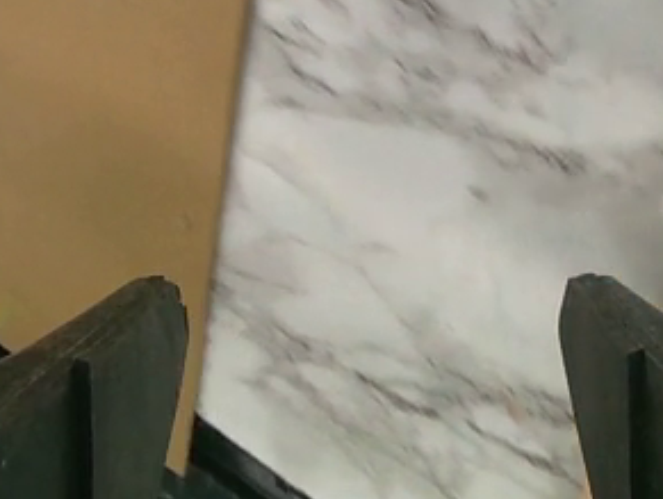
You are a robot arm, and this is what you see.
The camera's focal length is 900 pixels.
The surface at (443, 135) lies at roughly 242 mm from the camera.
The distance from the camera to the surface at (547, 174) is 228 mm.
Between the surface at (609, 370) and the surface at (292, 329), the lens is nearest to the surface at (609, 370).
